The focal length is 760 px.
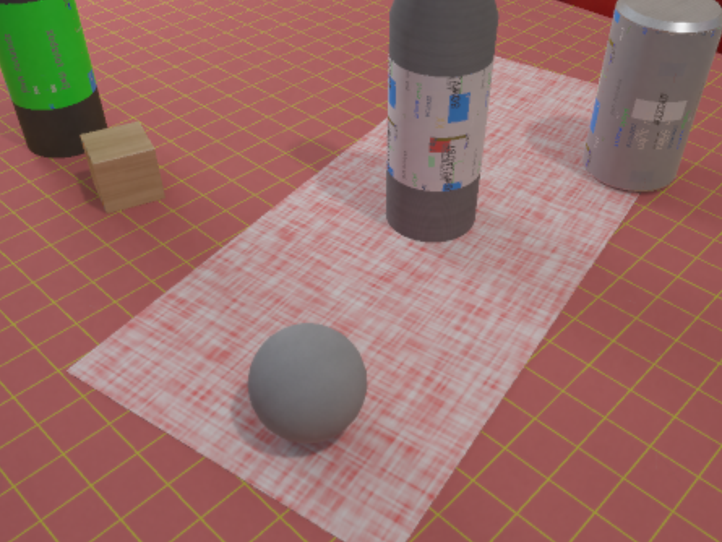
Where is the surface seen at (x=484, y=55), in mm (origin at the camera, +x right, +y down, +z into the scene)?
(67, -117, 415)

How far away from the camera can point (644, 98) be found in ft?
1.576

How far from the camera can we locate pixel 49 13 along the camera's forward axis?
50.5 centimetres

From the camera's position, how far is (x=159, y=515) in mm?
344

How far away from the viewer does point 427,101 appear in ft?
1.393

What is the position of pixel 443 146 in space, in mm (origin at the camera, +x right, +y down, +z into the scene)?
(48, -72, 442)

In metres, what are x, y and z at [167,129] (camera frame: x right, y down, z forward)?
(-0.150, -0.111, 0.599)

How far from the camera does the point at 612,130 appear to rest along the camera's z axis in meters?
0.506

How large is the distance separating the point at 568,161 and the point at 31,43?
38.0 centimetres

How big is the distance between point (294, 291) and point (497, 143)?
218 mm

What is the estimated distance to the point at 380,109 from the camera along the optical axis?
2.036 ft

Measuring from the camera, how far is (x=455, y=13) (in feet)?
1.294

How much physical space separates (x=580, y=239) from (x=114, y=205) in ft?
1.011

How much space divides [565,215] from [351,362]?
229 millimetres

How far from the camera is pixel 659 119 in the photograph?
0.487 m

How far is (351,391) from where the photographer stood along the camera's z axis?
34.5 cm
